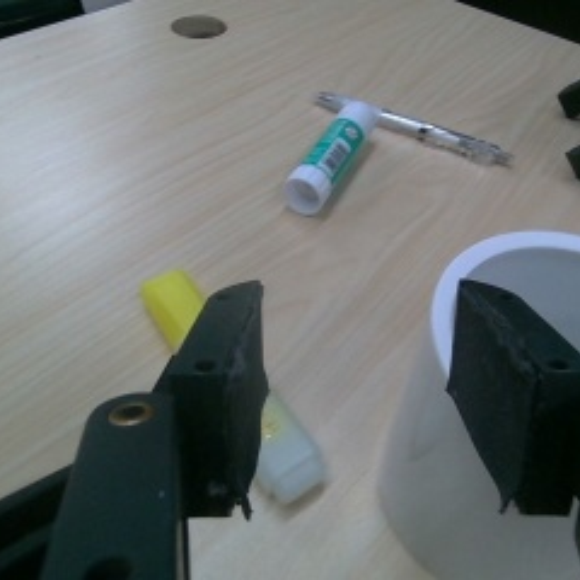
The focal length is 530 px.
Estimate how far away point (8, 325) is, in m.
0.244
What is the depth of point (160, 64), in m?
0.418
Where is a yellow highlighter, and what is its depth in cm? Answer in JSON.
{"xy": [288, 467], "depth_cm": 19.3}
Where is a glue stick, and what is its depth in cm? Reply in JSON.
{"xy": [315, 177], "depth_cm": 29.4}
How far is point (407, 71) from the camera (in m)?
0.440
